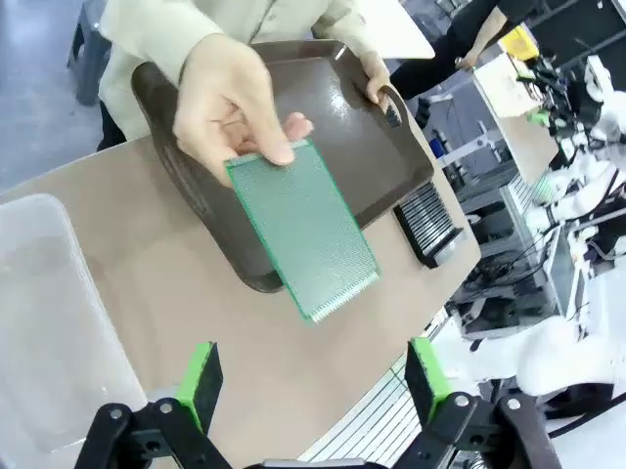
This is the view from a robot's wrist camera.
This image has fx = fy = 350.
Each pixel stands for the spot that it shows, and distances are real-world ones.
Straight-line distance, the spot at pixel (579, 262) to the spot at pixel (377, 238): 2.06 m.
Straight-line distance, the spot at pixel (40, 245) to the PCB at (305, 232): 0.40 m.
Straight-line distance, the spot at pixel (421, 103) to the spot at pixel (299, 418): 2.71 m.
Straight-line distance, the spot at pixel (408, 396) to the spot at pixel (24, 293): 0.89 m.
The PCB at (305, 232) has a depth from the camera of 0.25 m.
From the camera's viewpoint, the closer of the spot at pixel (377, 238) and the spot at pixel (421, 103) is the spot at pixel (377, 238).
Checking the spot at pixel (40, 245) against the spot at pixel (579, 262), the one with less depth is the spot at pixel (40, 245).
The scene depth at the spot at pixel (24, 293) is 0.36 m.
